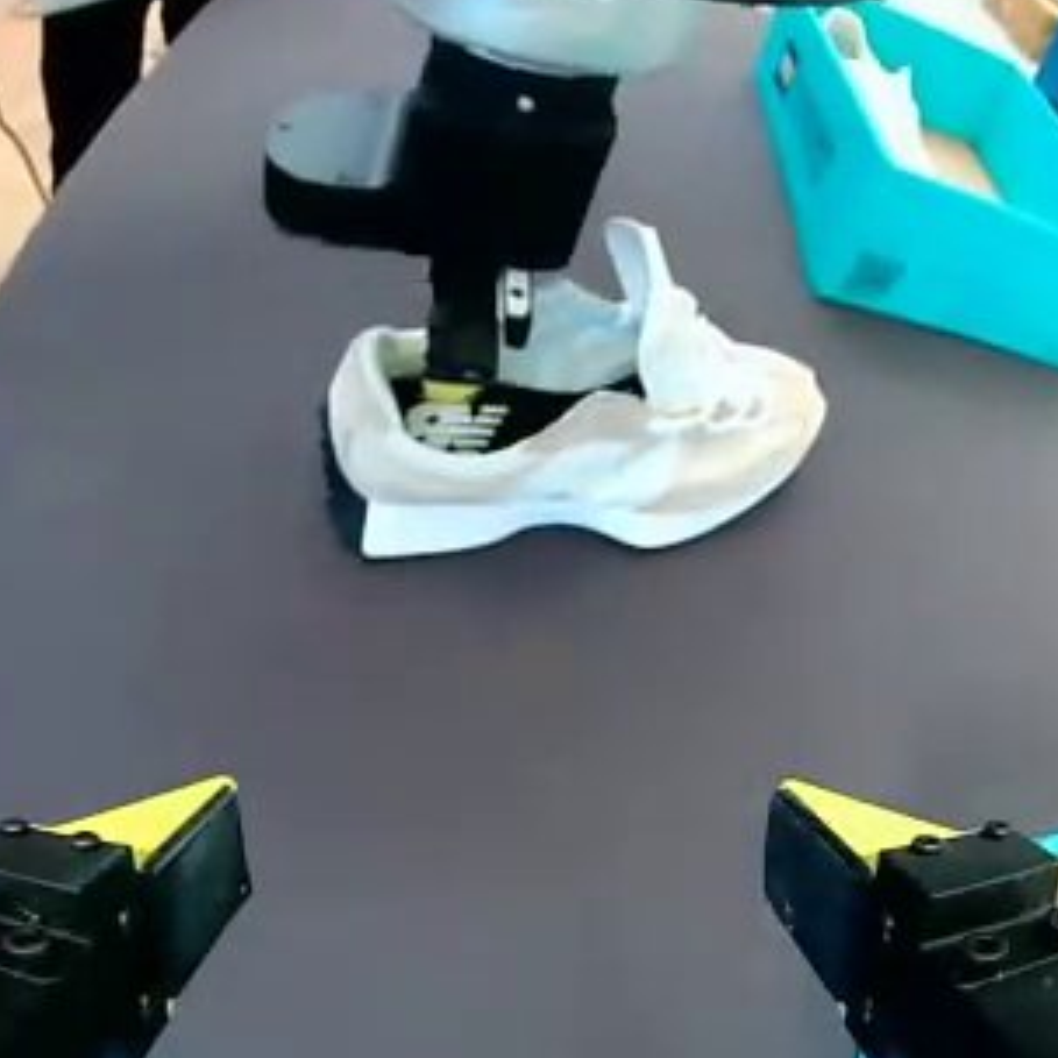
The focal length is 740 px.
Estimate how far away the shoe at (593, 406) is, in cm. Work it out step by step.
Actual span ~ 22.4 cm
Edges: (356, 513), (735, 343)
Apparent span = sqrt((735 - 356)**2 + (513 - 343)**2) = 415 px
Depth = focal length * actual span / apparent span = 740 * 22.4 / 415 = 39.9 cm
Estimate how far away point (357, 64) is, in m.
0.616
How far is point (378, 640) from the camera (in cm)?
37.9
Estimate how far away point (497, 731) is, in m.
0.363
